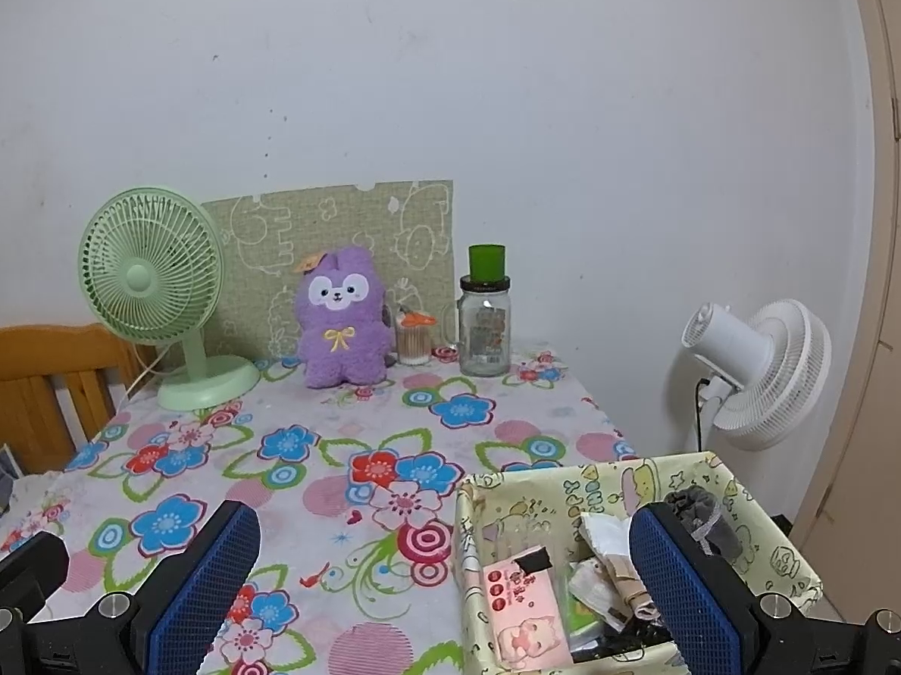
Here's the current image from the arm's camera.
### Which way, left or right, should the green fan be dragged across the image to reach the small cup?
Right.

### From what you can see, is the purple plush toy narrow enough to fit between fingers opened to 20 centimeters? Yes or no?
Yes.

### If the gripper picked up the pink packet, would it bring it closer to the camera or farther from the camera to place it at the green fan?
Farther.

